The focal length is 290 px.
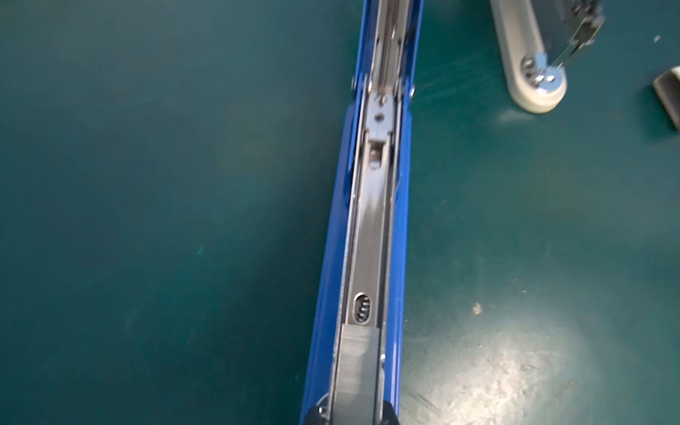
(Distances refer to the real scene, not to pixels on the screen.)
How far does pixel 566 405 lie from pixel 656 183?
15.4cm

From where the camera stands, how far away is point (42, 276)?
0.138 metres

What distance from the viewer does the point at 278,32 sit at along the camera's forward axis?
7.70 inches

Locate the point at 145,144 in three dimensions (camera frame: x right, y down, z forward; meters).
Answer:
(-0.105, -0.033, 0.164)

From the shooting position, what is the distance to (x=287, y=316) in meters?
0.143

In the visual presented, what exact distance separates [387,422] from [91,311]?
14.8cm

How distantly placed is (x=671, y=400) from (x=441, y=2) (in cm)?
27.0

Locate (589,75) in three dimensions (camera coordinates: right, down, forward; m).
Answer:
(0.178, -0.090, 0.215)

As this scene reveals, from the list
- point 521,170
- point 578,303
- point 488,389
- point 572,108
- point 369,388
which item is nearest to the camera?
point 369,388

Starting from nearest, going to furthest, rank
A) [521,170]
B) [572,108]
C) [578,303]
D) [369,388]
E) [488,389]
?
[369,388], [488,389], [578,303], [521,170], [572,108]

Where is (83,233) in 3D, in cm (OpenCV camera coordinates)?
(-12.6, 1.1, 14.6)

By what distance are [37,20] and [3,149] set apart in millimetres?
75

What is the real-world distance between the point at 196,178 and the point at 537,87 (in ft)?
0.702

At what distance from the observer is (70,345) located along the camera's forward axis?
12.9cm

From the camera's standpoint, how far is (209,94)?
177 millimetres

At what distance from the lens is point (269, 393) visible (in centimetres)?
13.1

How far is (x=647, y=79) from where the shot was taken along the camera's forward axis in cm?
22.0

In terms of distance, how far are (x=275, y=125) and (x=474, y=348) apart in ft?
0.524

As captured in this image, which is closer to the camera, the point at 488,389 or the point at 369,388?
the point at 369,388

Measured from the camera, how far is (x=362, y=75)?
10.1cm

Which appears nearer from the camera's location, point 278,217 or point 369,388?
point 369,388

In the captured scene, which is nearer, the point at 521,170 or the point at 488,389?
the point at 488,389

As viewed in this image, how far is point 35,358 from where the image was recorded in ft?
0.415
